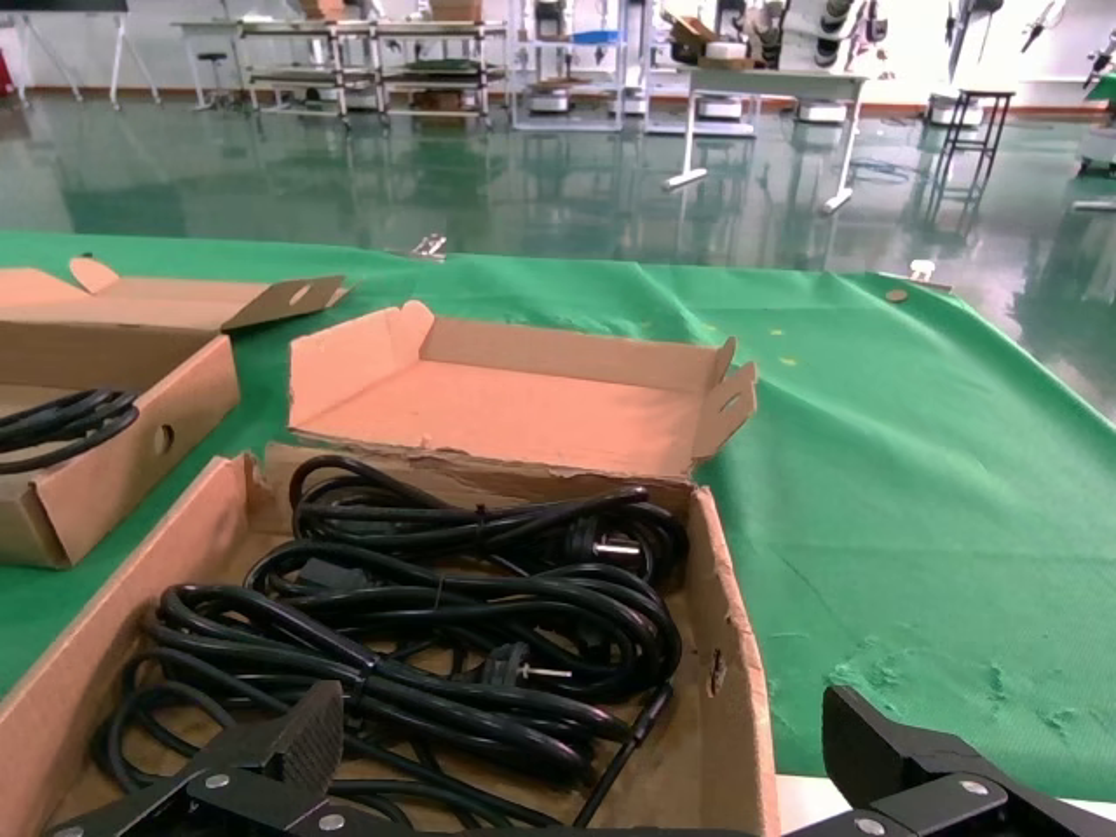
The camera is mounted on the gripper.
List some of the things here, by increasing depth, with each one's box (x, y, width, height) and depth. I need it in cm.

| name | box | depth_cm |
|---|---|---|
| white table | [778, 774, 338, 60] | 24.0 |
| black power cable | [92, 649, 468, 178] | 26.0 |
| black power cable | [146, 586, 483, 200] | 26.5 |
| black power cable | [246, 541, 436, 162] | 27.8 |
| black power cable | [0, 389, 140, 85] | 34.2 |
| black power cable | [289, 455, 400, 133] | 35.3 |
| open cardboard box | [0, 303, 779, 534] | 43.5 |
| open cardboard box | [0, 258, 342, 310] | 46.4 |
| metal clamp | [408, 234, 38, 28] | 76.3 |
| white table | [664, 68, 203, 145] | 276.7 |
| open cardboard box | [663, 12, 54, 44] | 283.1 |
| black stool | [942, 89, 73, 80] | 390.9 |
| metal shelf cart | [373, 21, 134, 108] | 428.0 |
| metal shelf cart | [509, 0, 119, 131] | 428.9 |
| metal shelf cart | [640, 0, 120, 138] | 432.1 |
| white table | [171, 19, 73, 91] | 461.8 |
| metal shelf cart | [241, 21, 139, 106] | 462.2 |
| black stool | [195, 52, 39, 58] | 495.2 |

